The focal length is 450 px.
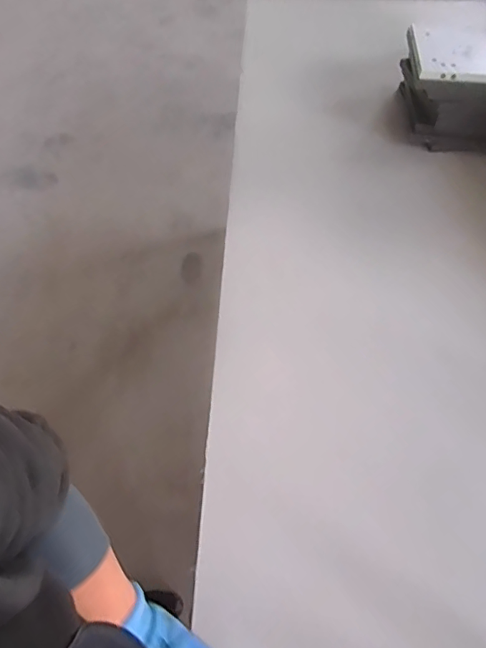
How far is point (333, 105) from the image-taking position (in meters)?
1.09

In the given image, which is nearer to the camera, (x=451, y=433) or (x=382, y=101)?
(x=451, y=433)

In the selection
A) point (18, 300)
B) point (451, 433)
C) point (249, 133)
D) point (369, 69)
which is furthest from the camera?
point (18, 300)

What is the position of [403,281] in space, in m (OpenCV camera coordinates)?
(0.331, -0.088, 0.916)

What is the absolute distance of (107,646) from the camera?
27.7 cm

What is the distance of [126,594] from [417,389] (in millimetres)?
583

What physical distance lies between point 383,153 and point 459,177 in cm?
18.3

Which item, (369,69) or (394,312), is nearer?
(394,312)

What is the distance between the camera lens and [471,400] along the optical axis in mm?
779

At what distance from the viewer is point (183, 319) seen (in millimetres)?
1684

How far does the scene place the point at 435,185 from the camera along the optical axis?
101.0cm

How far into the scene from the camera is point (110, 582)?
485 millimetres

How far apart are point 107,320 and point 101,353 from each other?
141 mm

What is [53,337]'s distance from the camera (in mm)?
1740

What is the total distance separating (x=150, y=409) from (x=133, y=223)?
0.91 m

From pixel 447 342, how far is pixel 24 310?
158.4 cm

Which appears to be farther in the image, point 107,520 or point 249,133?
point 107,520

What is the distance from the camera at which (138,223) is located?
2.02 metres

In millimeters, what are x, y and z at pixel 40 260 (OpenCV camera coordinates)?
(-873, -275, 1917)

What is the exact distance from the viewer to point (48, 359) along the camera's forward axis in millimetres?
1698

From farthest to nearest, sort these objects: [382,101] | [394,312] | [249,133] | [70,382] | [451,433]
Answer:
[70,382]
[382,101]
[249,133]
[394,312]
[451,433]

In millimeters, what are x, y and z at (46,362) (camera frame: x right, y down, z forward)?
(-740, 144, 1692)

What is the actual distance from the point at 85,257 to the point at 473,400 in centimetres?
162.1
